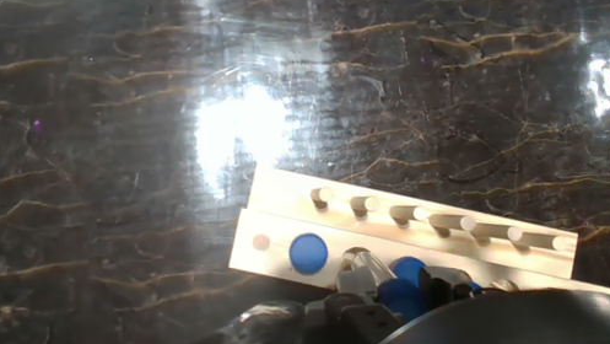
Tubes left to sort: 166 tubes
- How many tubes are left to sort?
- There are 166 tubes left to sort.
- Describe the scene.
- A pale wooden rack with a row of pegs sits on a dark, shiny surface with brown veins. Round blue objects are on or near it, and part of a gripper shows at the bottom. Bright light reflects off the surface.
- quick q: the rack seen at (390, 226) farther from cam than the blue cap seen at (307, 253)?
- Yes.
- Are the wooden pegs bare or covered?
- The wooden pegs are bare.
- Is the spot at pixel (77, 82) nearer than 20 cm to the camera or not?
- No.
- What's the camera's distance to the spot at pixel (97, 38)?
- 40.3 cm.
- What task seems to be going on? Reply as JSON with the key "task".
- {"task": "handling blue-topped items at a wooden rack"}
